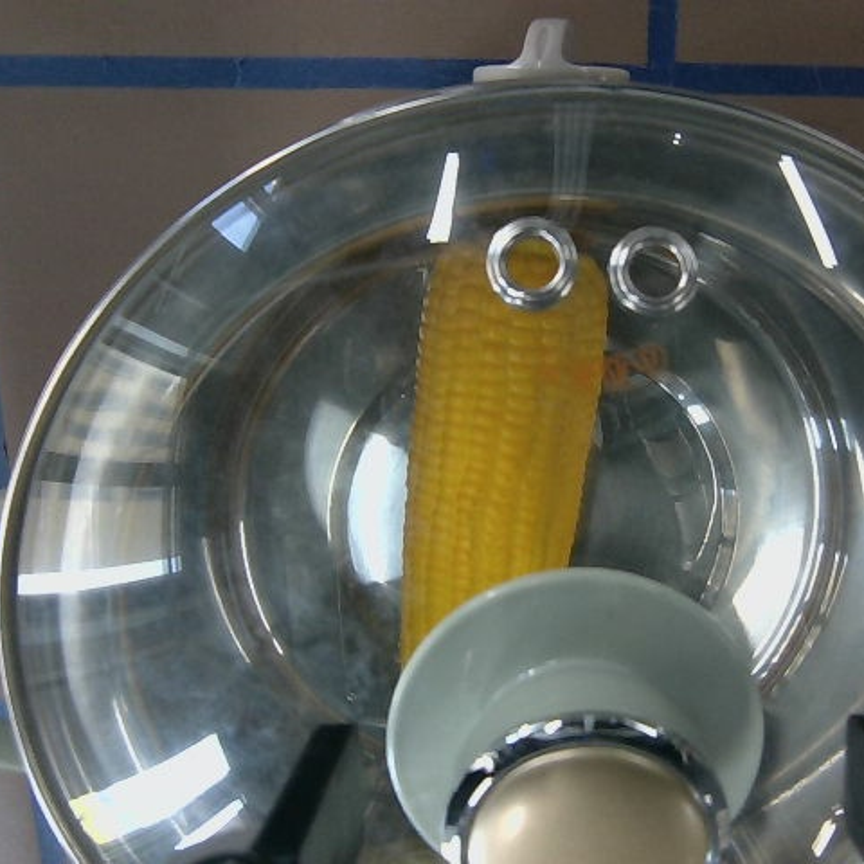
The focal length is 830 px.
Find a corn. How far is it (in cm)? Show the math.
Location: (508, 377)
Edges: (411, 451), (583, 466)
Size in pixels = sqrt((583 - 411)**2 + (466 - 451)**2) = 173 px
True size ~ 4.7 cm
Depth = focal length * true size / size in pixels = 830 * 4.7 / 173 = 22.5 cm
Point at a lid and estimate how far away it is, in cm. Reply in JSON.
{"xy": [845, 449], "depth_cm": 24.5}
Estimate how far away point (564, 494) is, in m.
0.228
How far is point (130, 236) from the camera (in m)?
0.289
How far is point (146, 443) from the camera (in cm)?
18.4
